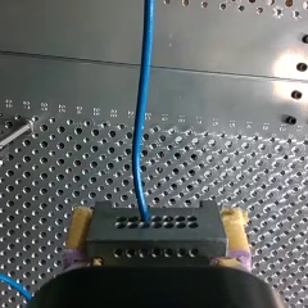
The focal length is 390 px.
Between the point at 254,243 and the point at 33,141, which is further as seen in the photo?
the point at 254,243

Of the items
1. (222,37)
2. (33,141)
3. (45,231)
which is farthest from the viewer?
(45,231)

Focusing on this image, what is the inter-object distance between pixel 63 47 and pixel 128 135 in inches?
4.84

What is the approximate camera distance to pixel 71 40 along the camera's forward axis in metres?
0.43

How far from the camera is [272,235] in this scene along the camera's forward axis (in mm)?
497

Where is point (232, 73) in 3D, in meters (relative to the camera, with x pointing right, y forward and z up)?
(0.089, 0.440, 0.090)

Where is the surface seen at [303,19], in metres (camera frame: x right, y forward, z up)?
(0.162, 0.425, 0.145)

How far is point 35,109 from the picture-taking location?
448 mm

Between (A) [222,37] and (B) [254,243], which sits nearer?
(A) [222,37]

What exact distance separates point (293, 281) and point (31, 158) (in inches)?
14.82

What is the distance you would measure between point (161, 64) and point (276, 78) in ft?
0.43

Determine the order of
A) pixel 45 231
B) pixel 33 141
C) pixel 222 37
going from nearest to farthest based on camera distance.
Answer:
pixel 222 37
pixel 33 141
pixel 45 231

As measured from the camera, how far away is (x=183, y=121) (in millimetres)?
454

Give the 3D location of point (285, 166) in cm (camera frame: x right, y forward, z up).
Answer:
(16.0, 47.1, -1.5)

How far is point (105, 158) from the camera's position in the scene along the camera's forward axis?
0.47m

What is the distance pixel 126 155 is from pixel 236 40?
18.1 centimetres

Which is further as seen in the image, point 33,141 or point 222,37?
point 33,141

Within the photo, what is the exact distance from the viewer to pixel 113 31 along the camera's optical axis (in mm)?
425

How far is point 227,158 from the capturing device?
47.0 cm

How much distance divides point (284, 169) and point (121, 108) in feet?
0.69

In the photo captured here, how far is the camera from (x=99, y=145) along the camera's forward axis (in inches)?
18.14

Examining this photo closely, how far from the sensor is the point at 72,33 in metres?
0.42

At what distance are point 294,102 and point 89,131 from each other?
0.24m
